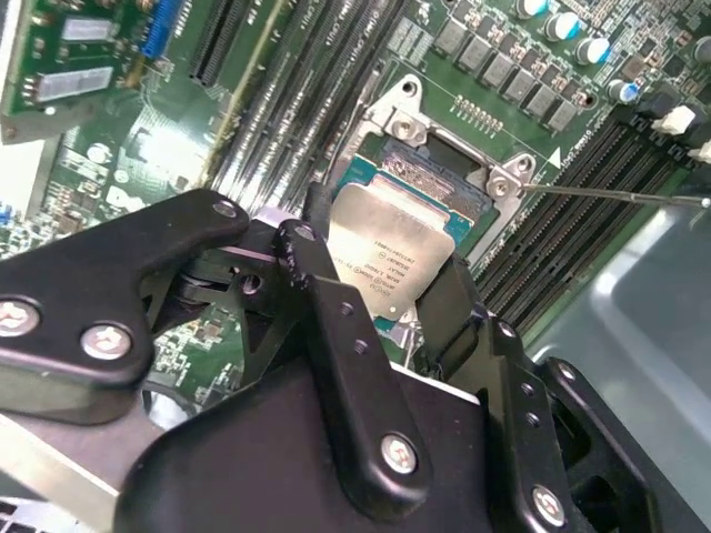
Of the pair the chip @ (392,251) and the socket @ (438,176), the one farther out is the socket.
